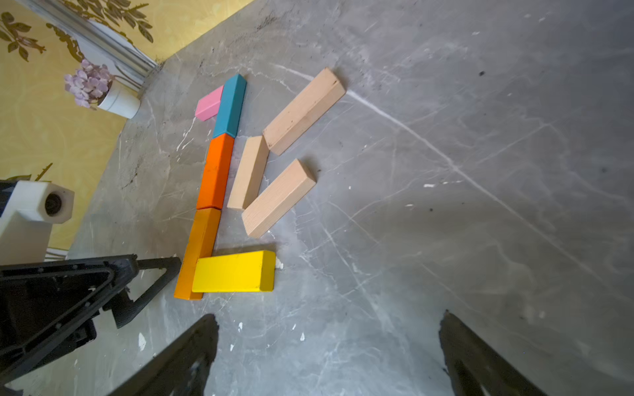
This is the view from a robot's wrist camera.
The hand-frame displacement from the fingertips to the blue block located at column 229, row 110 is 12.4 centimetres to the left, 5.5 centimetres up and 24.3 centimetres forward.
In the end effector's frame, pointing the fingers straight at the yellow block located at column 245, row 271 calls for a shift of 6.7 centimetres to the left and 4.6 centimetres down.
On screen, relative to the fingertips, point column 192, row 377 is lower.
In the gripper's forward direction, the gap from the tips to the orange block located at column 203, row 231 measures 13.5 centimetres.
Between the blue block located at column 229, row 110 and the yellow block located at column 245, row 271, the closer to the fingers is the yellow block.
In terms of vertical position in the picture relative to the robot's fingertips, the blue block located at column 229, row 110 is further up.
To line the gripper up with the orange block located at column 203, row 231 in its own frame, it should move 13.0 centimetres to the left and 4.7 centimetres down.
